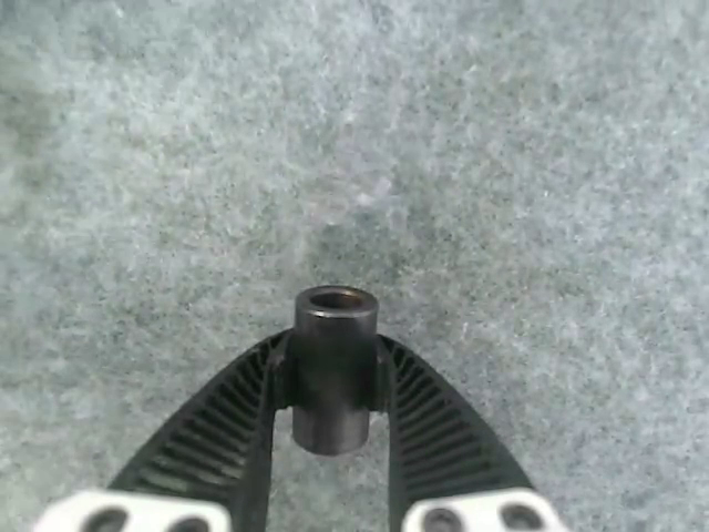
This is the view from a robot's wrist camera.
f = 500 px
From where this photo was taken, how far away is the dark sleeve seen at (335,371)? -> 0.112 meters from the camera.
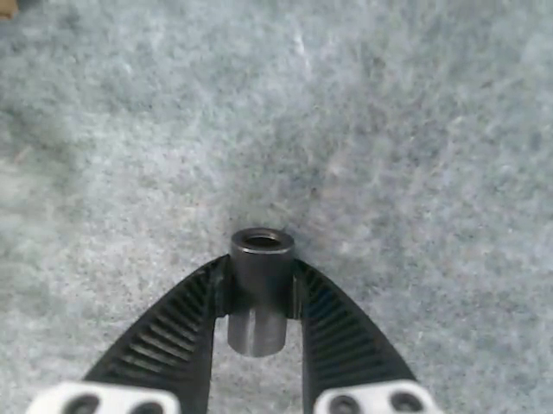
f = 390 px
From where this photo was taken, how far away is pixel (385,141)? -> 0.115 meters from the camera.
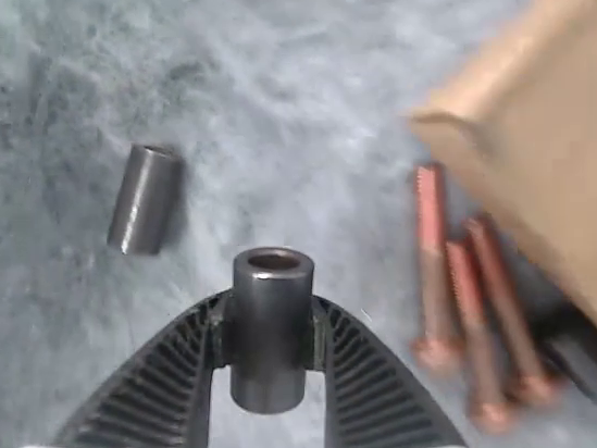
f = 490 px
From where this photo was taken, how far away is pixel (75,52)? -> 0.160 meters from the camera.
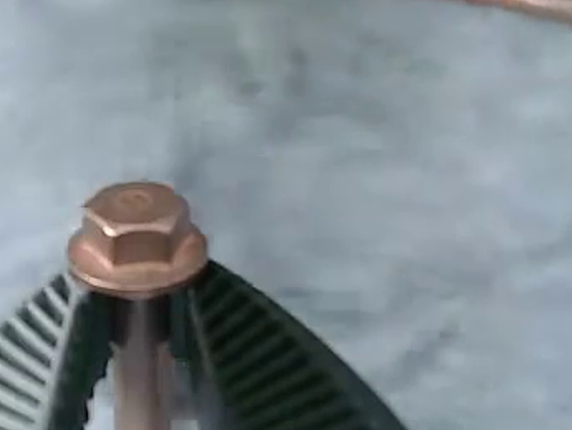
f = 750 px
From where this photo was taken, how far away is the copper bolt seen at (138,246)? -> 0.113 meters from the camera.
